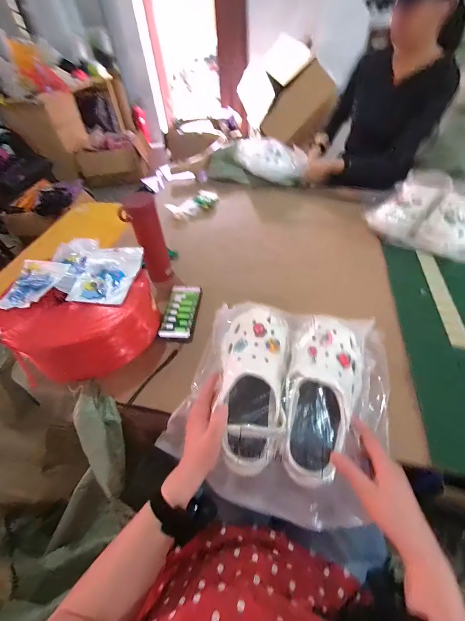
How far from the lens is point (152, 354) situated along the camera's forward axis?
1.997ft

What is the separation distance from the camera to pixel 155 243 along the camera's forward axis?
675mm

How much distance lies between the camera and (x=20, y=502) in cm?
64.0

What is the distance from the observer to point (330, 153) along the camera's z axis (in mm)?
1335

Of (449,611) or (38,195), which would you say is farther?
(38,195)

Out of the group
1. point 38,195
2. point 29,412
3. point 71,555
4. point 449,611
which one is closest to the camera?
point 449,611

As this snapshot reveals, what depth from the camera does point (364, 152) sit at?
121.8cm

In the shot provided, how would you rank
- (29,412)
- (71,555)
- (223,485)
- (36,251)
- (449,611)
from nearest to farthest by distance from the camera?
(449,611)
(223,485)
(71,555)
(29,412)
(36,251)

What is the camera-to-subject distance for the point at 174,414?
0.501m

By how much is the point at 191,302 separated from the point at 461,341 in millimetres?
584

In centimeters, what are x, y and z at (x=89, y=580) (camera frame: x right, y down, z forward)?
(-18.2, 34.2, 34.8)

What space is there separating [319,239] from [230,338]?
0.512 metres

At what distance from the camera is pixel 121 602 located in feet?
1.122

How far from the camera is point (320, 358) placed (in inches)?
17.59

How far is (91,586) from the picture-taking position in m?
0.342

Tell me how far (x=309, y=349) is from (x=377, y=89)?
1.218m

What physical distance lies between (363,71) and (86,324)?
140.8 cm

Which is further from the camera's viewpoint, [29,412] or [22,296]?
[29,412]

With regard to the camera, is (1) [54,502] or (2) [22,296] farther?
(1) [54,502]

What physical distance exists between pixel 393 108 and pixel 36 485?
1.690 meters

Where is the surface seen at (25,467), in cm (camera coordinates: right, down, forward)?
(-49.6, 37.6, 65.9)

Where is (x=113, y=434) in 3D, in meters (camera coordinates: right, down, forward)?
(-0.220, 0.230, 0.507)

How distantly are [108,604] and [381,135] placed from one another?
155.5cm
